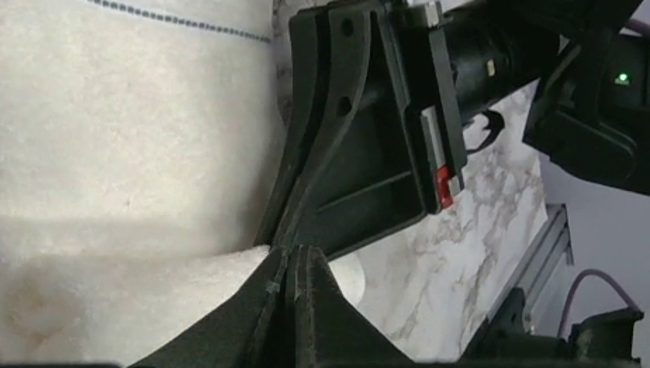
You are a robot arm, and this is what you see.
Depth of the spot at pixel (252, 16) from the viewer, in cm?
31.5 cm
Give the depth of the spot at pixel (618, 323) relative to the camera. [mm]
504 mm
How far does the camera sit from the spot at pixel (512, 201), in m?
0.667 m
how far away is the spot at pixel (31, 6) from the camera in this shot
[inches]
8.5 in
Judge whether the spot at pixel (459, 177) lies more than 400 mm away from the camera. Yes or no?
no
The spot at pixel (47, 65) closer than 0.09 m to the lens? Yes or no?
no
